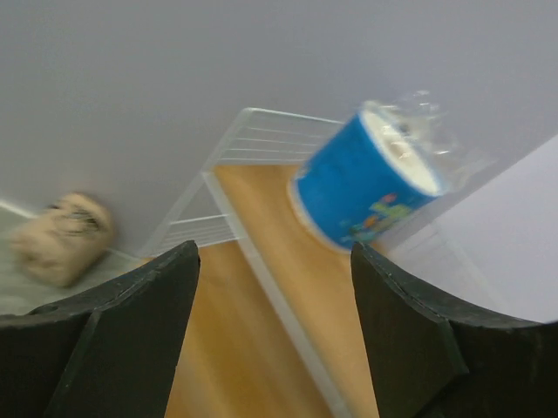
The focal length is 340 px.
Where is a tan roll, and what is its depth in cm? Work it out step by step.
Pixel: (57, 244)
Endpoints: (41, 215), (90, 265)
Size in pixels = sqrt((90 - 41)^2 + (265 - 215)^2) = 70 px
Real size: about 10.6 cm
Depth = focal length * real size / size in pixels = 340 * 10.6 / 70 = 51.5 cm
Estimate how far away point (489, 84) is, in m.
0.404
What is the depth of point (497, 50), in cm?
38.0
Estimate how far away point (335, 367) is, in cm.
25.2
